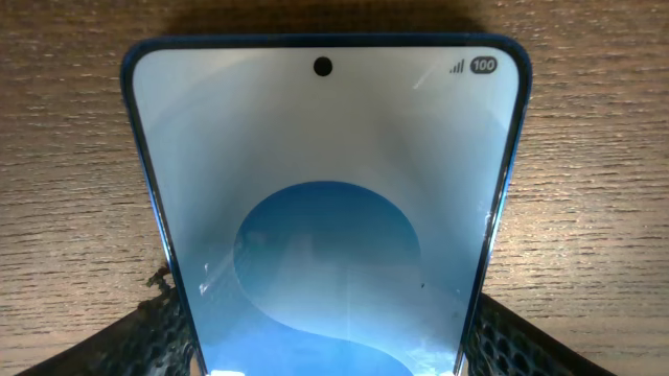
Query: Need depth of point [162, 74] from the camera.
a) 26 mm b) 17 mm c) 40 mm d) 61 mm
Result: d)
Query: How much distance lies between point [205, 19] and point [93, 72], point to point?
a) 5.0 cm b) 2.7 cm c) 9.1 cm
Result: b)
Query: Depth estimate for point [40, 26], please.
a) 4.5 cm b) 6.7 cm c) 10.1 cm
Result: b)
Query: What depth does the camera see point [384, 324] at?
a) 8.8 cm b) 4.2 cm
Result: a)
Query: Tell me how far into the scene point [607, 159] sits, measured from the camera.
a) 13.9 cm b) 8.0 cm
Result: b)
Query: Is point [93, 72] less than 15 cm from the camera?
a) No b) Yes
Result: b)
